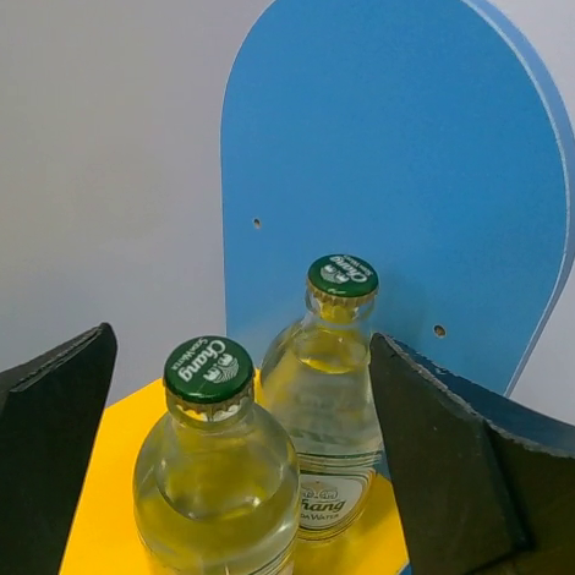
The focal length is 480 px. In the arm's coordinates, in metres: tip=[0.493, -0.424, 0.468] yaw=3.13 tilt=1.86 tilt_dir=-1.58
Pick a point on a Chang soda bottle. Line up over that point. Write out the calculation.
Chang soda bottle: at (217, 494)
Going straight down, the gripper lands at: (241, 346)
Error right in the picture ≈ -0.007 m
Error up in the picture ≈ -0.023 m
Picture right, in the arm's axes = (cos(yaw), sin(yaw)) = (cos(3.13), sin(3.13)) = (-1.000, 0.012)
Picture up, in the arm's axes = (-sin(yaw), cos(yaw)) = (-0.012, -1.000)
Move = error right × picture right + error up × picture up = -0.007 × (-1.000, 0.012) + (-0.023) × (-0.012, -1.000) = (0.007, 0.023) m
Target = tip + move = (0.493, -0.424) + (0.007, 0.023) = (0.500, -0.401) m
Distance to move = √(0.007² + 0.023²) = 0.024 m
Already lined up (within 0.02 m)? 0.024 ≥ 0.02, so no
